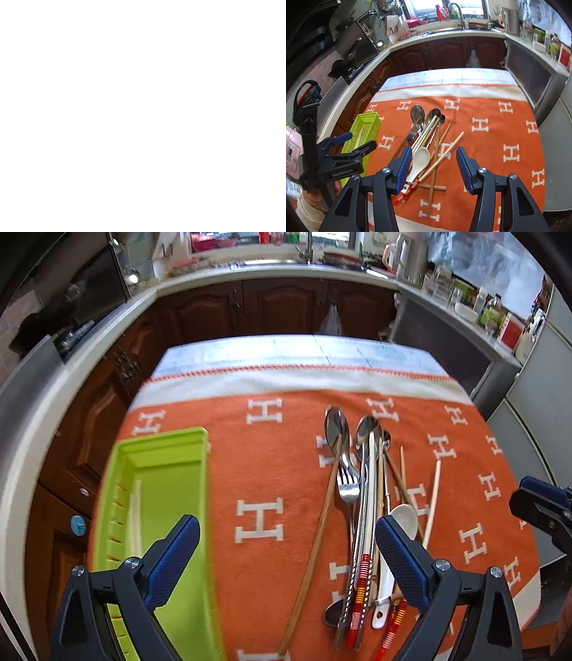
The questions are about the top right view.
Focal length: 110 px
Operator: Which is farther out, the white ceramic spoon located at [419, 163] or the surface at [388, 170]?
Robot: white ceramic spoon located at [419, 163]
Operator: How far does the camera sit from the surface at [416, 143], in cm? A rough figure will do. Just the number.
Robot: 27
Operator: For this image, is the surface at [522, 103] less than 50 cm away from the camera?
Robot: yes
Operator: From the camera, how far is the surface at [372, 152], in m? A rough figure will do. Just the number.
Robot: 0.30
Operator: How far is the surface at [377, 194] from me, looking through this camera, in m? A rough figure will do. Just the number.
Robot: 0.05
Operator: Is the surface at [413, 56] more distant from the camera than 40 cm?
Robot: yes
